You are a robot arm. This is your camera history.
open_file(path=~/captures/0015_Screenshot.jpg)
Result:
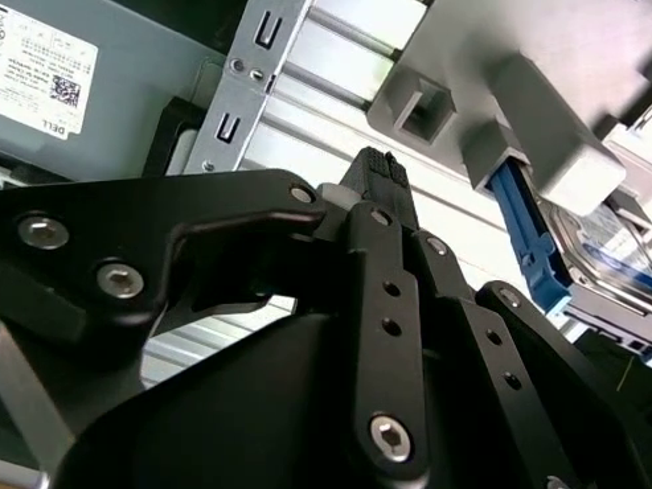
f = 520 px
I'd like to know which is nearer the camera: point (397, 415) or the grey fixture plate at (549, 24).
Point (397, 415).
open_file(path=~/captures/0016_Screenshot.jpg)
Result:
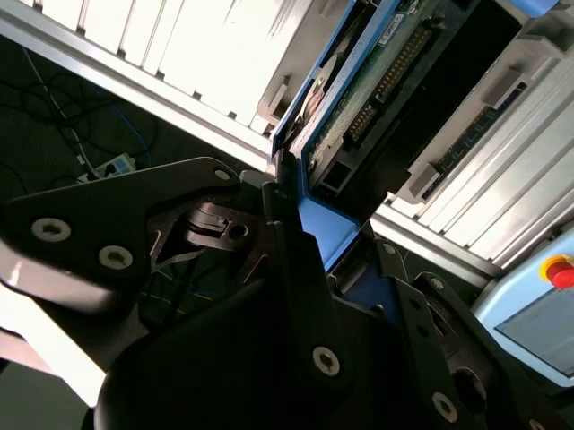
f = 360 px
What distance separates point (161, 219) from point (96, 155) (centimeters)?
~138.8 centimetres.
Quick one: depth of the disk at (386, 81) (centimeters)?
~11.8 centimetres.
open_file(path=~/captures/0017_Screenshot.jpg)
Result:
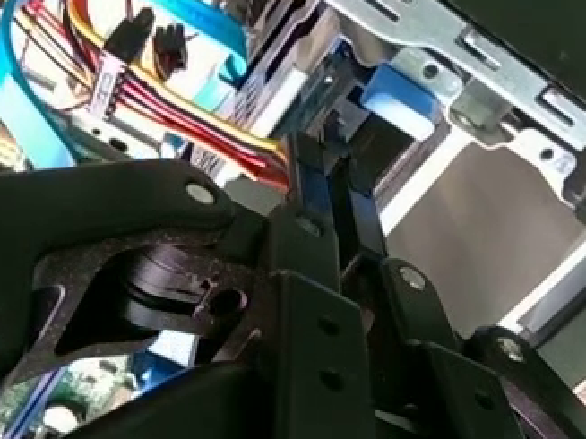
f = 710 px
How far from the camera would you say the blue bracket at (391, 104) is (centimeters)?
~15.7 centimetres.
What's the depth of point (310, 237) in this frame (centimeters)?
~11.6 centimetres.
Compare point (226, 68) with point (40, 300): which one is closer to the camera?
Point (40, 300).
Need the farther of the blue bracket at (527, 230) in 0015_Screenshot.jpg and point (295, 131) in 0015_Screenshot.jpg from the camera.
Point (295, 131) in 0015_Screenshot.jpg.
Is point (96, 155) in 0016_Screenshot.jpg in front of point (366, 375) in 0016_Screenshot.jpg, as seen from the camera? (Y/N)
N.
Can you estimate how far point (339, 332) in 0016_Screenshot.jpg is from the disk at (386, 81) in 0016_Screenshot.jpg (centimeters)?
~8.5 centimetres.
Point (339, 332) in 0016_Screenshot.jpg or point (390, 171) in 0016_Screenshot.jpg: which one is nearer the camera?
Point (339, 332) in 0016_Screenshot.jpg.
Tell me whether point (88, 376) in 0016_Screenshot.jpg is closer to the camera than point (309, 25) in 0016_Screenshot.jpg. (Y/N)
Y.
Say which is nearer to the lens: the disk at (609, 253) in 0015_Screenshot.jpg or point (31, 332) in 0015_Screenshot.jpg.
Point (31, 332) in 0015_Screenshot.jpg.
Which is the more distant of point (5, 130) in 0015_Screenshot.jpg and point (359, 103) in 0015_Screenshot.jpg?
Point (359, 103) in 0015_Screenshot.jpg.
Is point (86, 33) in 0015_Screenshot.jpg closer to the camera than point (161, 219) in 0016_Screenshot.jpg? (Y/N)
N.
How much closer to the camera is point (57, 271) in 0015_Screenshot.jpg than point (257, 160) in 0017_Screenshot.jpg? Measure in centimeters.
9.3 centimetres.
